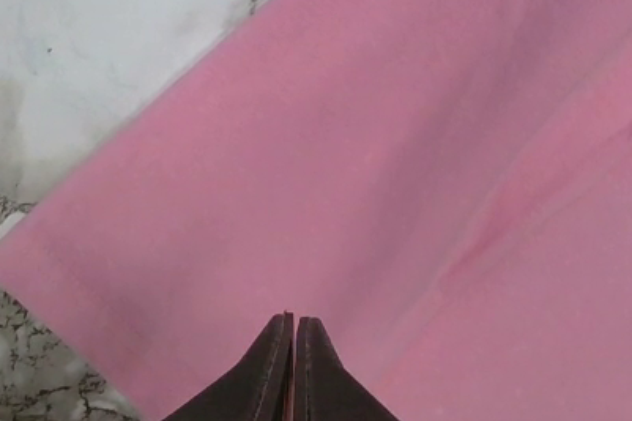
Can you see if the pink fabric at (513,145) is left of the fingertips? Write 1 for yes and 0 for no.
0
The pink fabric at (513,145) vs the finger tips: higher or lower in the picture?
higher
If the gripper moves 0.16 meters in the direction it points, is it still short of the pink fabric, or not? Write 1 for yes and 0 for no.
0
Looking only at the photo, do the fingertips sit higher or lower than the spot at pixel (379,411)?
higher
